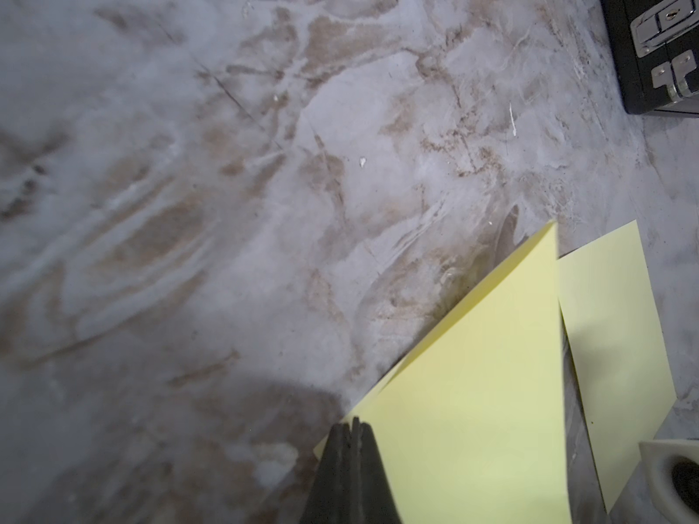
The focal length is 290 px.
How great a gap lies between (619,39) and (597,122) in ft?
0.237

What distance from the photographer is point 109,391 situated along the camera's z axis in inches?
2.54

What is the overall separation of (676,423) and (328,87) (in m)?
0.306

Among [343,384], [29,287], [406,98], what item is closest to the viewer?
[29,287]

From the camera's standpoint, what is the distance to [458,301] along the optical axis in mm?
116

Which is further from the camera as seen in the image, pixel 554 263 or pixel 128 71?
pixel 554 263

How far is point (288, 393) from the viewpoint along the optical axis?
8.2 centimetres

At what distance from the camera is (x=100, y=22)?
0.233 ft

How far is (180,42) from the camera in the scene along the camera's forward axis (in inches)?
3.09

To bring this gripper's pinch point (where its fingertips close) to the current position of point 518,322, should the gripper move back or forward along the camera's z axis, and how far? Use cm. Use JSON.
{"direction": "forward", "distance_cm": 3.7}

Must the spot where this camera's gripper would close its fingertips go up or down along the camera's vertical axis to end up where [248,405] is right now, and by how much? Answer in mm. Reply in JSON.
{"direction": "up", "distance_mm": 17}

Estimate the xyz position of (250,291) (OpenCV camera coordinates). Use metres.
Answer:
(-0.027, 0.008, 0.080)

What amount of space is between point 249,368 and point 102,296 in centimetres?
3.6

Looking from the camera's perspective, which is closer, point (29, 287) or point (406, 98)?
point (29, 287)

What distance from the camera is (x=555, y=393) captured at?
139 millimetres

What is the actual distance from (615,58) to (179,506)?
33.2 cm

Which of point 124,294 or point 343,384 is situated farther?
point 343,384

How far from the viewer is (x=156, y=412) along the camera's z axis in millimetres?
68

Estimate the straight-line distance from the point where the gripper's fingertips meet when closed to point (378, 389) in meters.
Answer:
0.016

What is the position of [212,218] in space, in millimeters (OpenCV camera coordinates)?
(-36, -11, 78)

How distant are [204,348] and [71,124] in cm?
5.6

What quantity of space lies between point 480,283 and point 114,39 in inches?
5.35

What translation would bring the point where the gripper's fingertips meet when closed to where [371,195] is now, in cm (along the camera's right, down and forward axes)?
(0.6, -7.4, 0.8)

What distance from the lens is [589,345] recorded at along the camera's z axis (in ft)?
0.517

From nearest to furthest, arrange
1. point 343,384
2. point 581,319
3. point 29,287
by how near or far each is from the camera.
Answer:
1. point 29,287
2. point 343,384
3. point 581,319

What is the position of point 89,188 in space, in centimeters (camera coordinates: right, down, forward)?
(-5.8, -1.5, 6.7)

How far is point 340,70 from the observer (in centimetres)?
10.1
